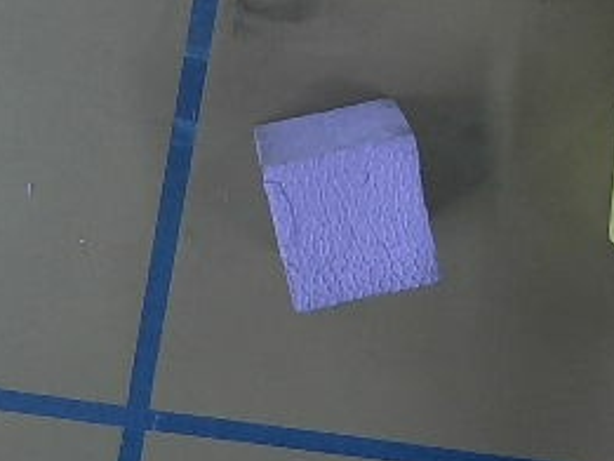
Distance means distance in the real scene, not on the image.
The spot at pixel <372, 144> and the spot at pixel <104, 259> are 13.8 centimetres apart.
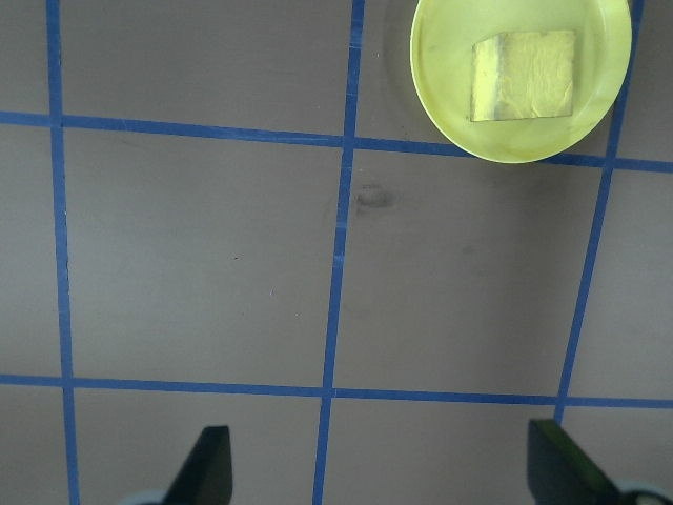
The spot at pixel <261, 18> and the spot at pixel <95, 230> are 23.0 centimetres apart.
